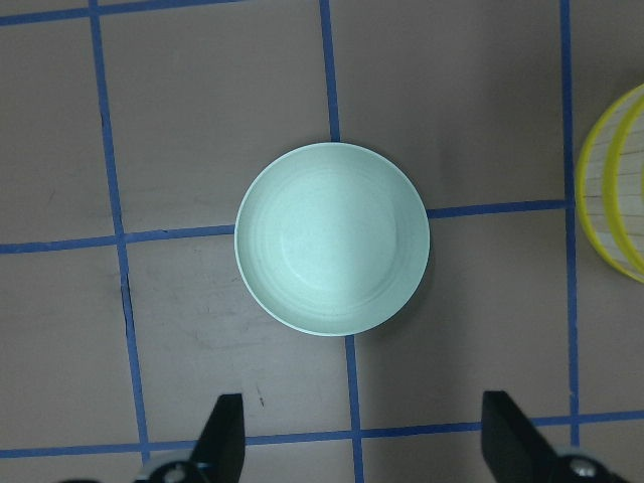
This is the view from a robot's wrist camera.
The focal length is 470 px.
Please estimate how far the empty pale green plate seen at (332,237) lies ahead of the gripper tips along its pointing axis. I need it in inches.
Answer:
13.4
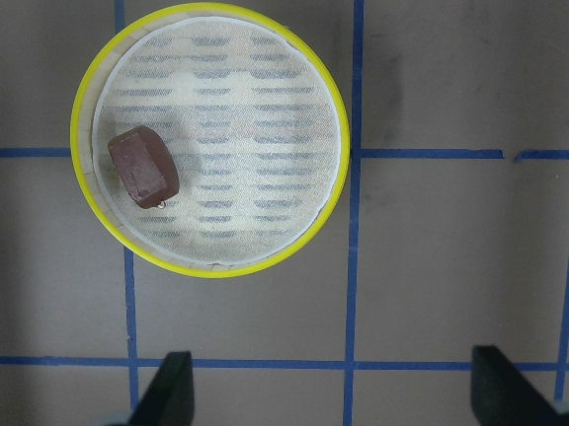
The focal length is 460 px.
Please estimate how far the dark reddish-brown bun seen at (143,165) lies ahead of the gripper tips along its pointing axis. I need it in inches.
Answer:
8.0
